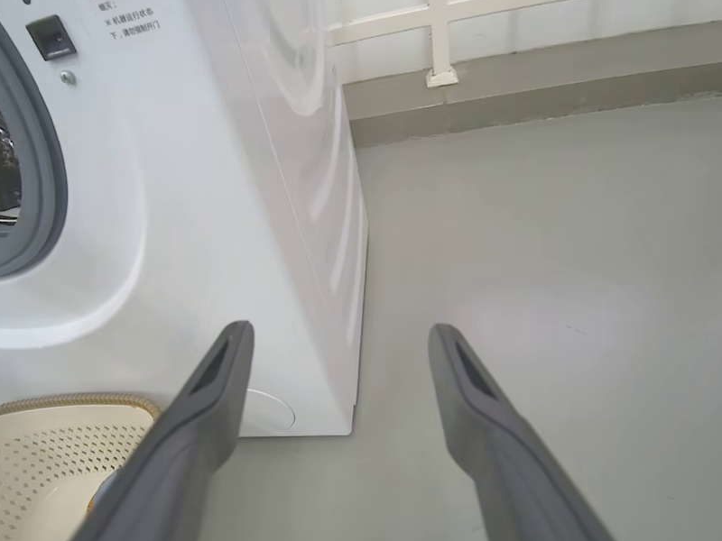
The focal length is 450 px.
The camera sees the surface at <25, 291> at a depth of 38.3 centimetres.
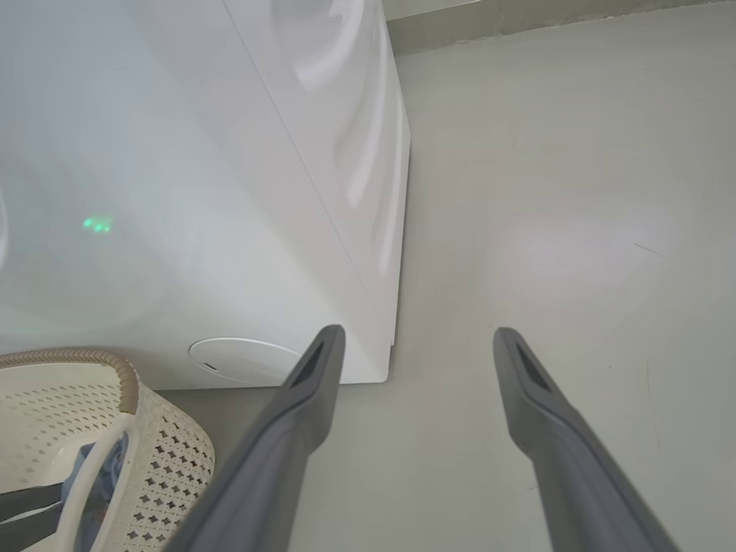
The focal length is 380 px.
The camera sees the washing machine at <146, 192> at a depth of 17.9 centimetres.
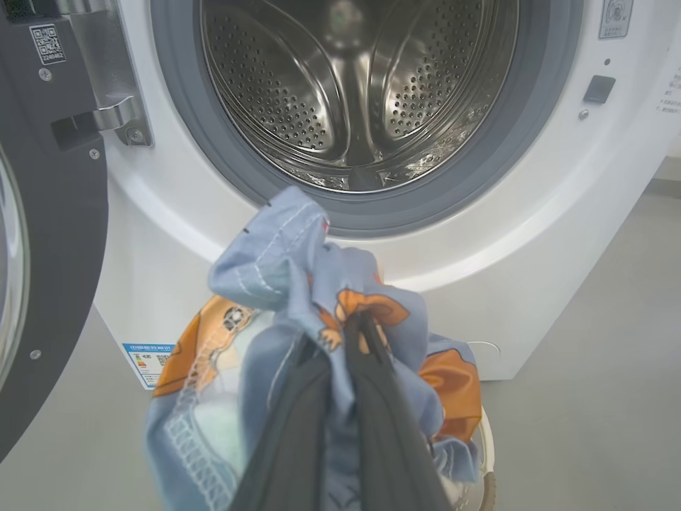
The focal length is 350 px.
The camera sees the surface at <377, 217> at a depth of 35.8 centimetres.
